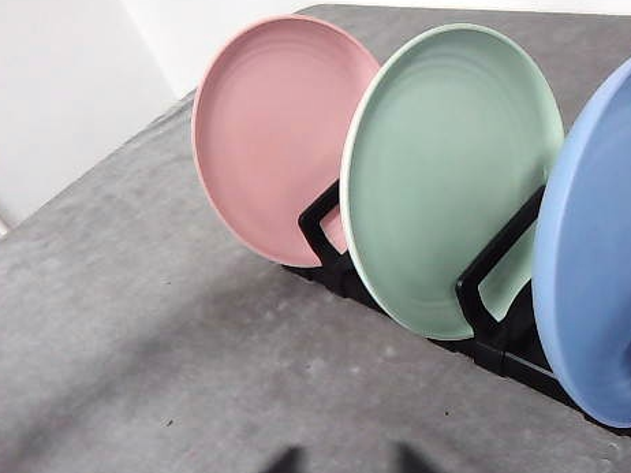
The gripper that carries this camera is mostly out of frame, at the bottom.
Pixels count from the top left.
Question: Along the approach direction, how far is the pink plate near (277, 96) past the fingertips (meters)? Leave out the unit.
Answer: 0.439

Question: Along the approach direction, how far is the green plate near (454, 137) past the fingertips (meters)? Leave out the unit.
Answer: 0.326

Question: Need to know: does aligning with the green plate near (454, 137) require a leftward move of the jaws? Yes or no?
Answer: no

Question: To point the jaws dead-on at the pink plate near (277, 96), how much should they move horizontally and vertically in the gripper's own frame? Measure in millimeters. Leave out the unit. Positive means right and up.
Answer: (-56, 57)

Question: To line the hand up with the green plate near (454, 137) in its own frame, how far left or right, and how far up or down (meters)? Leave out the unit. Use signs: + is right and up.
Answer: (0.073, 0.035)

